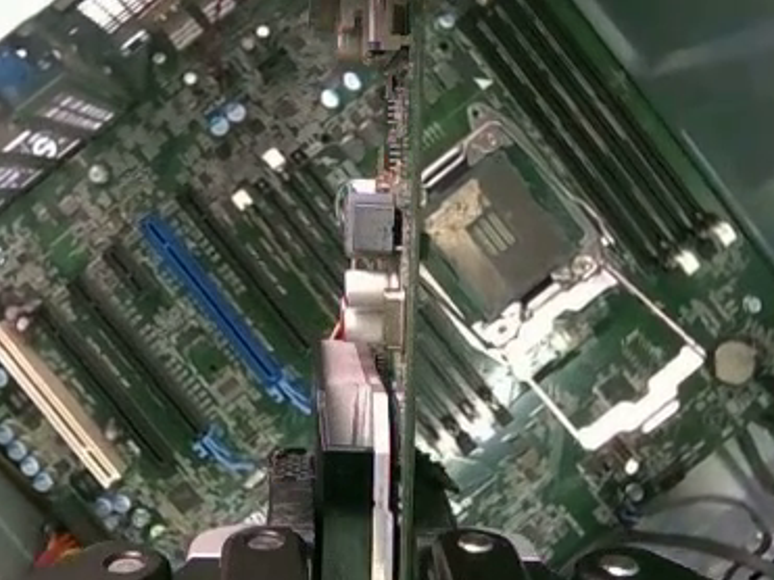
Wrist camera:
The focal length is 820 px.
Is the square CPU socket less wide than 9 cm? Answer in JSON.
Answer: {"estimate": true}
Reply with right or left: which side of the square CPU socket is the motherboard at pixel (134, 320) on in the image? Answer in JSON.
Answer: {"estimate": "left"}
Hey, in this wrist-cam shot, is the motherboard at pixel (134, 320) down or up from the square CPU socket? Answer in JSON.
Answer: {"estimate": "down"}
